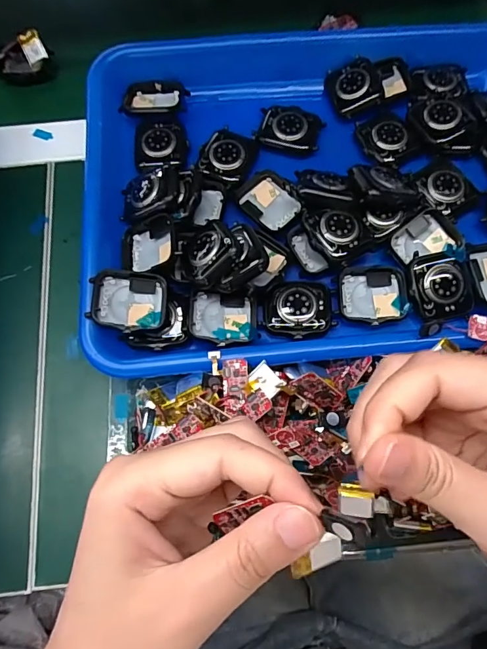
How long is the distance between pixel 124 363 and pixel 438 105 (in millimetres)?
275

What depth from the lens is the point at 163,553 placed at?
0.143 metres

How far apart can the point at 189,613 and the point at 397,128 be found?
1.032ft

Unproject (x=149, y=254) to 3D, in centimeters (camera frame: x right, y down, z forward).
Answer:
(-6.0, -4.5, 28.4)

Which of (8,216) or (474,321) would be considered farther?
(8,216)

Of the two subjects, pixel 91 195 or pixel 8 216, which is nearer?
pixel 91 195

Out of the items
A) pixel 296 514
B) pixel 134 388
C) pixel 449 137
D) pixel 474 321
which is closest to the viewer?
pixel 296 514

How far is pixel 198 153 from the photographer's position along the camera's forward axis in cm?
31.4

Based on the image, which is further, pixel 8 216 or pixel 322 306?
pixel 8 216

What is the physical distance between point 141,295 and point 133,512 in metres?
0.152

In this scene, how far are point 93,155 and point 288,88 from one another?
0.156 meters

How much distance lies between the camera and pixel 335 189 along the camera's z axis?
28.2cm

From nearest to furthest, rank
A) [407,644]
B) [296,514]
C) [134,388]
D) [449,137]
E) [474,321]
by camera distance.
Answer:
[296,514], [474,321], [134,388], [449,137], [407,644]

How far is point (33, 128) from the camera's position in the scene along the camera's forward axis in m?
0.356

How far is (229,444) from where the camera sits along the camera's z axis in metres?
0.147

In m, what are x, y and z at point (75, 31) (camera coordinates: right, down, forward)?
(-0.480, -0.836, 1.295)

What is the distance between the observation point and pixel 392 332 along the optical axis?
26.5 centimetres

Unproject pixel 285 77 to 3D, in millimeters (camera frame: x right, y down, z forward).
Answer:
(32, -186, 335)

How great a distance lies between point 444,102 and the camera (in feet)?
1.010

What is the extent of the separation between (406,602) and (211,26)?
50.49 inches

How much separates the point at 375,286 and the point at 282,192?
91 millimetres

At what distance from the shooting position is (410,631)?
0.343m

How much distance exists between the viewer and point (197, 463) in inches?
5.64
